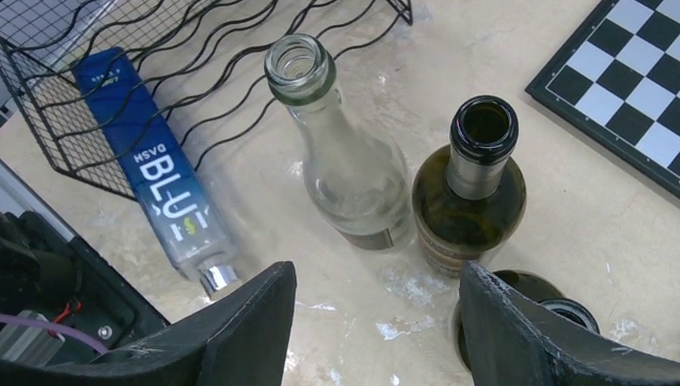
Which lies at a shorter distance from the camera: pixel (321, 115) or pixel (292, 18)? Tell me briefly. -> Looks like pixel (321, 115).
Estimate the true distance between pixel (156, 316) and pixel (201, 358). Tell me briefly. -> It's about 47.5 centimetres.
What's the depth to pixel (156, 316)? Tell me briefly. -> Roughly 50.4 centimetres from the viewpoint.
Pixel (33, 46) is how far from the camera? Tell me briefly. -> About 59.9 centimetres from the camera.
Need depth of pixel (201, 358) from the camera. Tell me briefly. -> 7.6 centimetres, roughly.
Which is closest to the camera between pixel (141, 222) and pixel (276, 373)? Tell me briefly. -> Pixel (276, 373), it seems.
